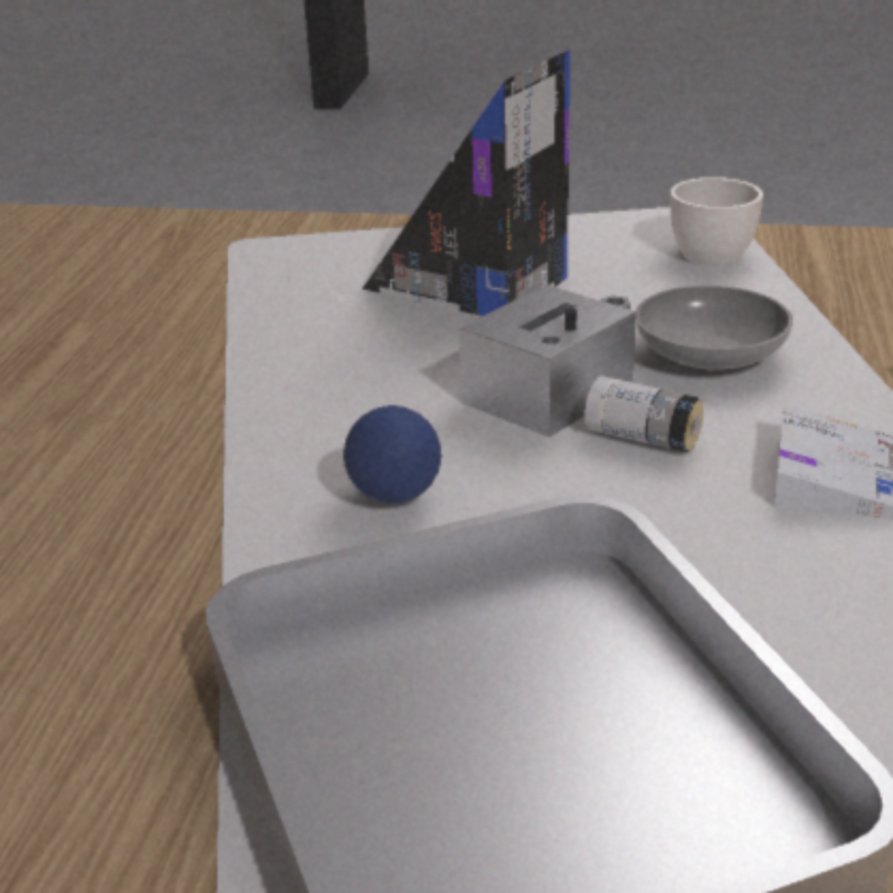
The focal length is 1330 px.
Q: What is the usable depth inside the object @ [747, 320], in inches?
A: 0.8 inches
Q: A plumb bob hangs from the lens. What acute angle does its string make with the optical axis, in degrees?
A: 60°
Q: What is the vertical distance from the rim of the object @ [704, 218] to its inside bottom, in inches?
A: 1.4 inches
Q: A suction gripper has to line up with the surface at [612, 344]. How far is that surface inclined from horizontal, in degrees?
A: 90°
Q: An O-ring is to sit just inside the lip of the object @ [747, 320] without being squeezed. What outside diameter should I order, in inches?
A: 3.0 inches
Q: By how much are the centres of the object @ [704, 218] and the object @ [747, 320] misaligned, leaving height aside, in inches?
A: 5.6 inches
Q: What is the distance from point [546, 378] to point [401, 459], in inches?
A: 3.8 inches
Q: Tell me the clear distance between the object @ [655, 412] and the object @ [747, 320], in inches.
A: 1.8 inches
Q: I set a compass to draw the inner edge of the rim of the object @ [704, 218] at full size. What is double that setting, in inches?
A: 2.0 inches
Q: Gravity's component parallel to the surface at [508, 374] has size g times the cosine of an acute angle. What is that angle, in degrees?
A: 0°
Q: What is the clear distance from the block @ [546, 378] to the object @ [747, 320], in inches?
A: 0.6 inches
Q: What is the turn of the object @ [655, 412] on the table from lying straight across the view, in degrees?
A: 30°
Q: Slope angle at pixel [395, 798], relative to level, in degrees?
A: 0°
